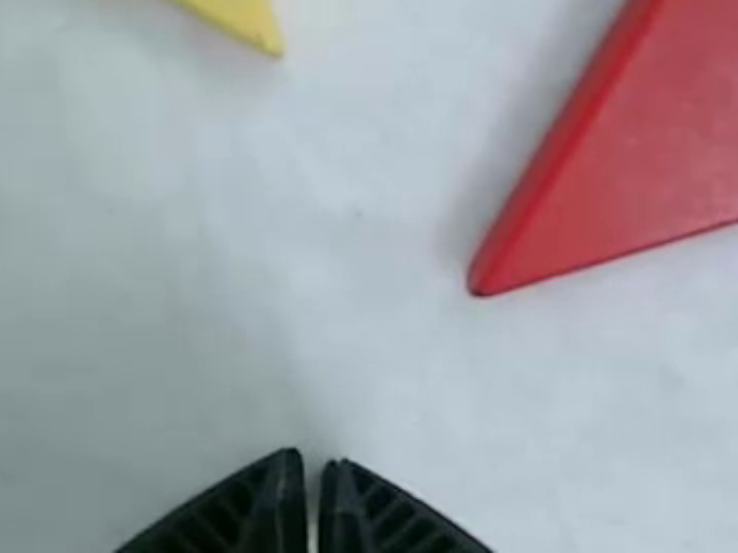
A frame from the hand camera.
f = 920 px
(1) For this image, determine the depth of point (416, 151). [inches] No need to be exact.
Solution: It's about 4in away.
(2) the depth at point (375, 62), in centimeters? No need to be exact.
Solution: I'd say 11cm.
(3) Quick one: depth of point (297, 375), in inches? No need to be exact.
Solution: Around 5in.
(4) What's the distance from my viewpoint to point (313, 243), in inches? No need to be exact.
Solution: Somewhere near 4in.
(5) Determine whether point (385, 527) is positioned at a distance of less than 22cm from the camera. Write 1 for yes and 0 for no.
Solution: 1
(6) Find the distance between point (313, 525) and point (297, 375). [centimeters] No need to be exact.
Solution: Best guess: 2cm.
